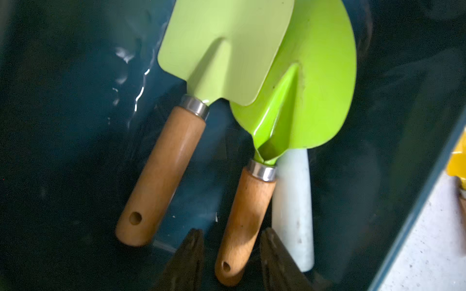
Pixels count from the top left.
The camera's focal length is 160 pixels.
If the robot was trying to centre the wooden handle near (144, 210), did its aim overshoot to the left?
no
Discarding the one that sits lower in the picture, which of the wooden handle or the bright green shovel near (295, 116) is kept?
the bright green shovel
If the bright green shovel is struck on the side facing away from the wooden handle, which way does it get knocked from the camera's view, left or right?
left
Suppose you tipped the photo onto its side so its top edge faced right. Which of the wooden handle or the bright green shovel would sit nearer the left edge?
the wooden handle
